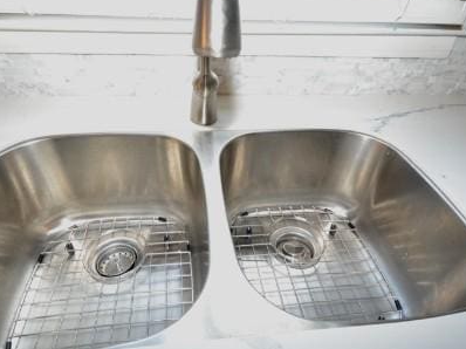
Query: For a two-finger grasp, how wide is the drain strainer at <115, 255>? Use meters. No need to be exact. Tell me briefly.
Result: The drain strainer at <115, 255> is approximately 0.10 meters in width.
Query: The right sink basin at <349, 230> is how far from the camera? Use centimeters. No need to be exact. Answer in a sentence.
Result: The z-distance from the camera to the right sink basin at <349, 230> is 66 centimeters.
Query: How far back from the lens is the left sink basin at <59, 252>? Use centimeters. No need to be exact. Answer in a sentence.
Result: The estimated depth of the left sink basin at <59, 252> from the camera is 59 centimeters.
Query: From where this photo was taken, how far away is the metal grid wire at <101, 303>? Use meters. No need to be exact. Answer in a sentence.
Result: The range from the camera to the metal grid wire at <101, 303> is 0.53 meters.
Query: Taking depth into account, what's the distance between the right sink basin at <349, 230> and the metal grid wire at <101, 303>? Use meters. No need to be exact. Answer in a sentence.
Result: As the crow flies, the right sink basin at <349, 230> to the metal grid wire at <101, 303> is 0.40 meters.
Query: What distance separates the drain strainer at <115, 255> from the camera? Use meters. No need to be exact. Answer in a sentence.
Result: Along the camera's viewing axis, the drain strainer at <115, 255> is 0.60 meters out.
